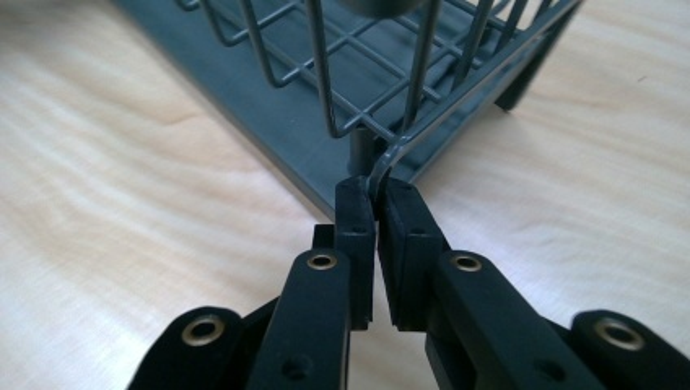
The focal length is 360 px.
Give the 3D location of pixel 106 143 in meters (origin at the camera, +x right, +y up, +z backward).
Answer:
(-0.108, 0.023, -0.159)

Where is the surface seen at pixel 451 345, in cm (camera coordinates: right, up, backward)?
(2.1, -3.0, -6.9)

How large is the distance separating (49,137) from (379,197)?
16.3 cm

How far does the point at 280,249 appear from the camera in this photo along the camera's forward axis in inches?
5.21

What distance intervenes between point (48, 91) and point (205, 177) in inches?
4.09

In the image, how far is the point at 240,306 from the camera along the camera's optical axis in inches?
4.87

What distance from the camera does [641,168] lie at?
141 mm

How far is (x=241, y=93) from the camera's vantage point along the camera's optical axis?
16.3cm

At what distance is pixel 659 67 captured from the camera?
16.5cm

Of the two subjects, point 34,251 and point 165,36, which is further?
point 165,36

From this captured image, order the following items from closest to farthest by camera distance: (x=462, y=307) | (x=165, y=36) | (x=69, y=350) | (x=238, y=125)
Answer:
(x=462, y=307), (x=69, y=350), (x=238, y=125), (x=165, y=36)

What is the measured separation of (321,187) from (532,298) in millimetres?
83

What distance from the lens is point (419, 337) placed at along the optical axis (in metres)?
0.117

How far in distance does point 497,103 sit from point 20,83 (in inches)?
9.23

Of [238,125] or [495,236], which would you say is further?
[238,125]

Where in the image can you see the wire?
(375, 189)

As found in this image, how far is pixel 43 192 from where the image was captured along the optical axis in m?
0.149

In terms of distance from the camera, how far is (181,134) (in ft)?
0.524
